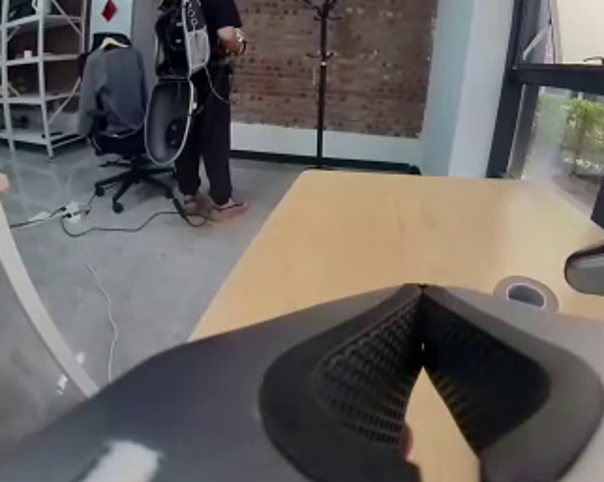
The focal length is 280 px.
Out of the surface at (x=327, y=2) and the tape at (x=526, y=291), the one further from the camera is the surface at (x=327, y=2).
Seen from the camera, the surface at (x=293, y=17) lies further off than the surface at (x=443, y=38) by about 0.6 meters.
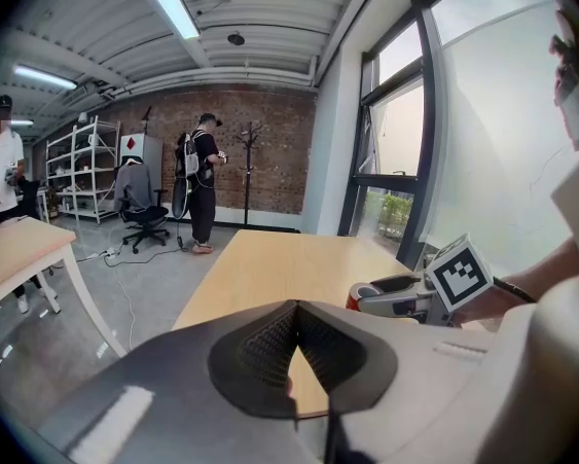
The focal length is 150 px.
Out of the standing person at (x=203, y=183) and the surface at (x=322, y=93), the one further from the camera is the surface at (x=322, y=93).
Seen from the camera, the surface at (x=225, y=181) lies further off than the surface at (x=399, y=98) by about 1.6 meters.
